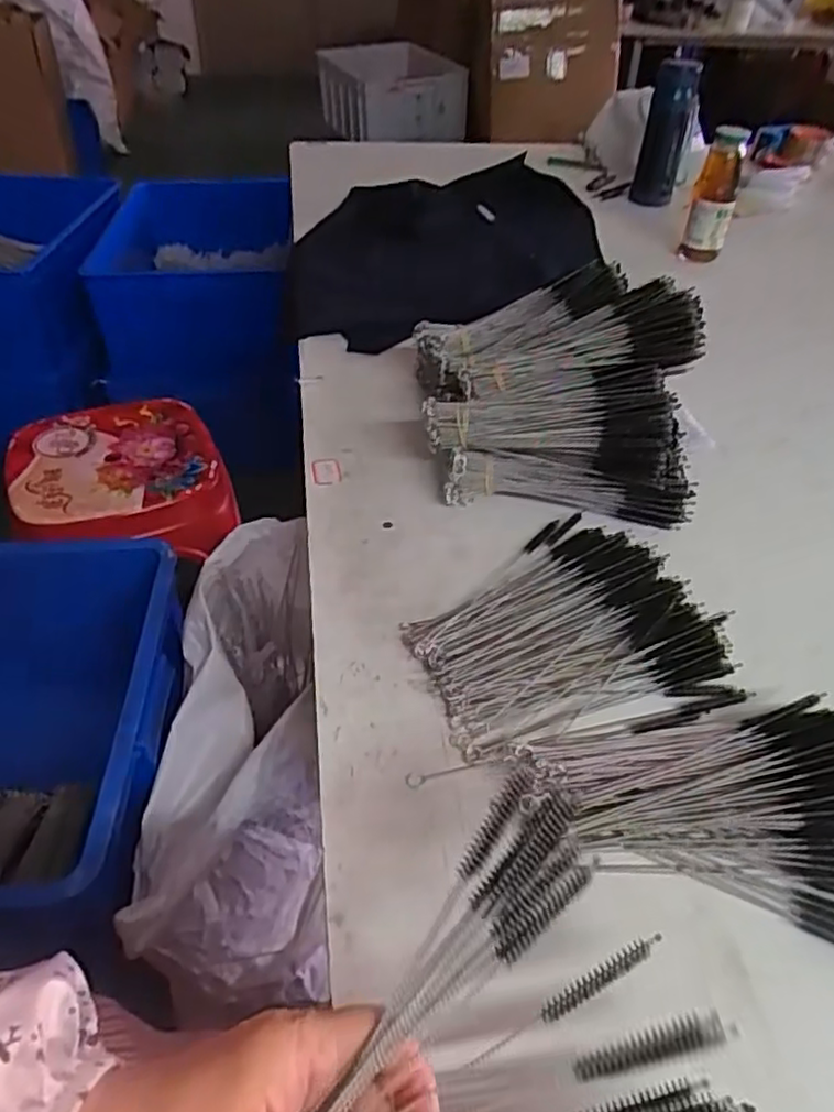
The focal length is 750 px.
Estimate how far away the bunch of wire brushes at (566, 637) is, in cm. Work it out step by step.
Edge pixels: (457, 748), (723, 616)
Actual size ~ 21.0 cm
Apparent size = sqrt((723 - 457)**2 + (748 - 616)**2) = 297 px
Distance from the camera = focal length * actual size / apparent size = 750 * 21.0 / 297 = 53.0 cm
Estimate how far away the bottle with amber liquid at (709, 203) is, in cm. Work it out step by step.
Edge pixels: (732, 126), (698, 262)
Actual size ~ 19.3 cm
Apparent size = sqrt((732 - 698)**2 + (262 - 126)**2) = 140 px
Distance from the camera = focal length * actual size / apparent size = 750 * 19.3 / 140 = 103.4 cm
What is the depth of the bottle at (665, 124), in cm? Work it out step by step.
Edge pixels: (684, 59), (650, 207)
Actual size ~ 24.3 cm
Apparent size = sqrt((684 - 650)**2 + (207 - 59)**2) = 152 px
Distance from the camera = focal length * actual size / apparent size = 750 * 24.3 / 152 = 119.9 cm
